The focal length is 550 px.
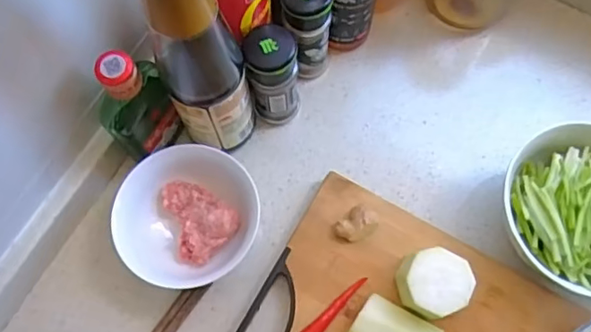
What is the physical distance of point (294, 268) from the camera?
43.9 cm

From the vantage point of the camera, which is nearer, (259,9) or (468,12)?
(259,9)

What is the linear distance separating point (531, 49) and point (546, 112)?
64mm

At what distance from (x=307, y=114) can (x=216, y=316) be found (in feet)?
0.631

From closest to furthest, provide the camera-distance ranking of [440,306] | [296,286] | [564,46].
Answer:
[440,306] < [296,286] < [564,46]

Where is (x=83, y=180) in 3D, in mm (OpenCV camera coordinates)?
(-171, 11, 446)

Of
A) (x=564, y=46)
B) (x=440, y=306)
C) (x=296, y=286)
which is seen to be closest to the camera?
(x=440, y=306)

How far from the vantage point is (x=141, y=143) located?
444mm

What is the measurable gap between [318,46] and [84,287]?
27.9cm

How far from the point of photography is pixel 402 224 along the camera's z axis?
0.453 metres

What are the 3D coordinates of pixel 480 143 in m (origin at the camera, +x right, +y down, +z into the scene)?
(0.166, -0.020, 0.494)

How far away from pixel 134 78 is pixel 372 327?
0.807ft

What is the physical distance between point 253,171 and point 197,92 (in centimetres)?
11.4

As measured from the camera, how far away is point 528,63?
0.516 m

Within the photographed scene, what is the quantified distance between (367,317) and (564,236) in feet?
0.498

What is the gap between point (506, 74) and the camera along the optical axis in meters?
0.514

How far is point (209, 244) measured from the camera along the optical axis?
0.433 metres

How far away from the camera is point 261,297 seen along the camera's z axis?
1.457ft

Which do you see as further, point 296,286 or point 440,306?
point 296,286

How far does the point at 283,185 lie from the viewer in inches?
18.93

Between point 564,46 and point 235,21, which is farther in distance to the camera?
point 564,46

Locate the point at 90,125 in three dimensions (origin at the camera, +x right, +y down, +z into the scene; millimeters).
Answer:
(-162, -32, 435)

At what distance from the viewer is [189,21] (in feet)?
1.037
